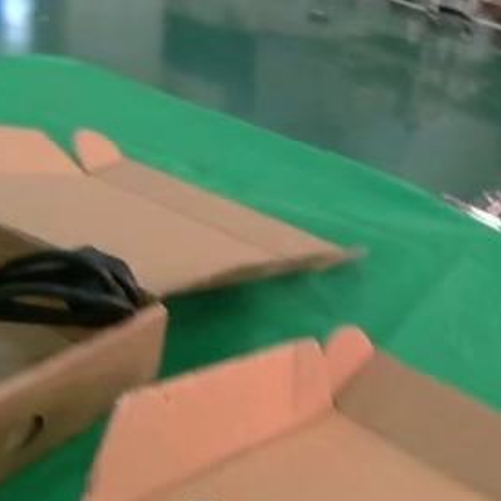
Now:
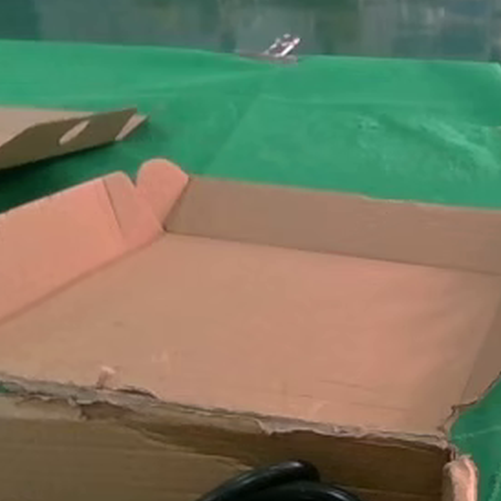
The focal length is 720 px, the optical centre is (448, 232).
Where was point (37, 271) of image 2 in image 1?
[202, 441]
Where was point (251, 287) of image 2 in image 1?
out of view
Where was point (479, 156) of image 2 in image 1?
out of view
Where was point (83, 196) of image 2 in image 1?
[272, 362]
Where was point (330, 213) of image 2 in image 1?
out of view
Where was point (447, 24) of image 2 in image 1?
out of view
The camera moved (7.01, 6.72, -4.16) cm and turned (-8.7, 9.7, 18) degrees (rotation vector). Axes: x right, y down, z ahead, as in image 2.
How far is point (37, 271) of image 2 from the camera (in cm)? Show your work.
In image 1: (202, 441)
Lens distortion: small
With the camera's turn undone = (202, 441) rotated by (8.7, -9.7, -18) degrees = (136, 424)
Disparity in y = 424 - 271 = 153 px
Pixels from centre = 424 - 232 = 192 px
Depth = (focal length * move down - pixels from centre * move ahead) / disparity = (720 * 6.72 - 192 * (-4.16)) / 153 = (4838.4 - (-798.72)) / 153 = 5637.12 / 153 = 36.8 cm
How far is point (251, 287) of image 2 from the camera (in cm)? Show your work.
In image 1: out of view, so can't triangulate
Depth: about 38.5 cm
